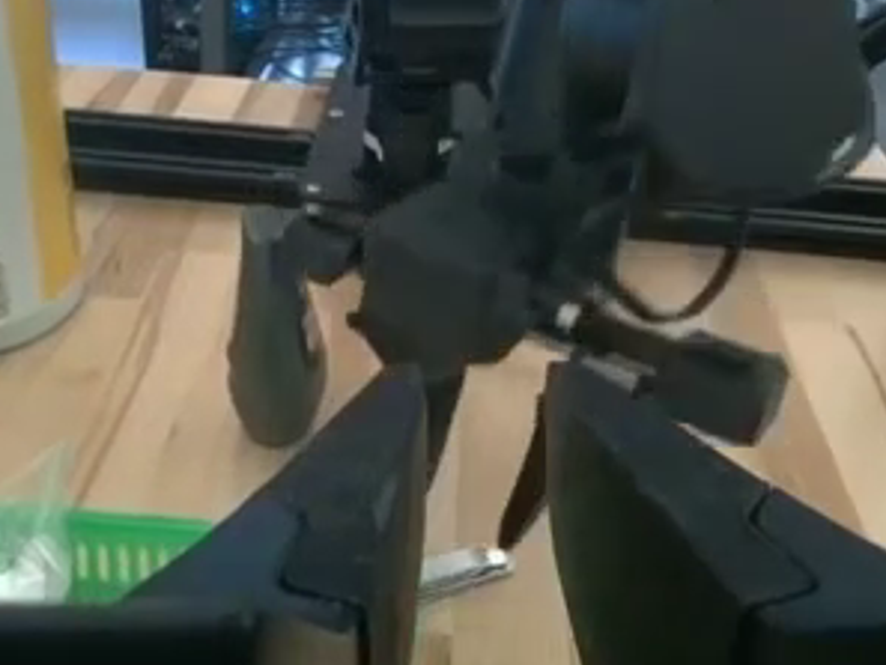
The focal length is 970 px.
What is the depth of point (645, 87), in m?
0.23
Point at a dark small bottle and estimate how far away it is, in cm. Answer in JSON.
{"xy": [272, 329], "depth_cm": 40.3}
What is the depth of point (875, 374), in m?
0.51
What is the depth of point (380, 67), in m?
0.56
